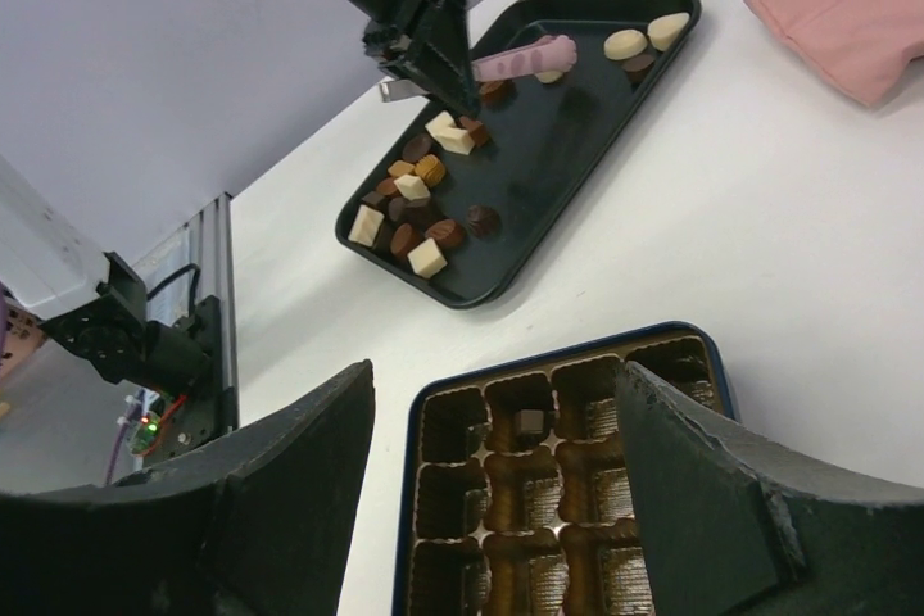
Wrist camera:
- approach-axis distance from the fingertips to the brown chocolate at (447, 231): 10.7 inches
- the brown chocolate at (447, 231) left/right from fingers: left by 1.7 inches
